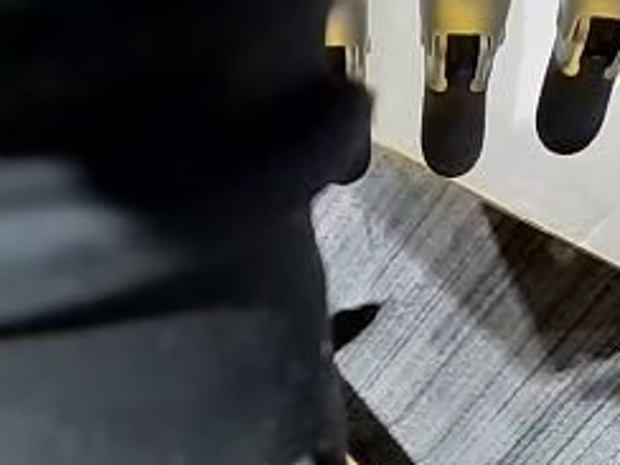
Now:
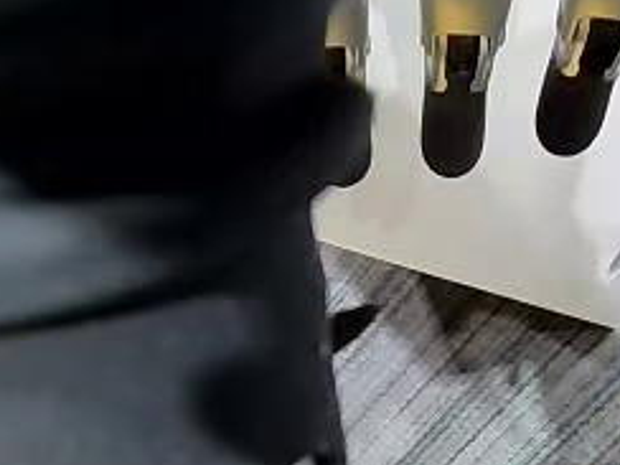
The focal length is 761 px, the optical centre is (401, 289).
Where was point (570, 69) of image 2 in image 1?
on the gripper
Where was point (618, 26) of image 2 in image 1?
on the gripper
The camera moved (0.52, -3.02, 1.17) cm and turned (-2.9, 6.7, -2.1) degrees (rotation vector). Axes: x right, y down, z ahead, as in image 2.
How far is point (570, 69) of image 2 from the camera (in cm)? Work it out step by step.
Same point in image 1: it moves with the camera, so can't triangulate
Estimated depth ~ 15.6 cm
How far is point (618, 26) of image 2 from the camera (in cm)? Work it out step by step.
Same point in image 1: it moves with the camera, so can't triangulate
Estimated depth ~ 13.6 cm
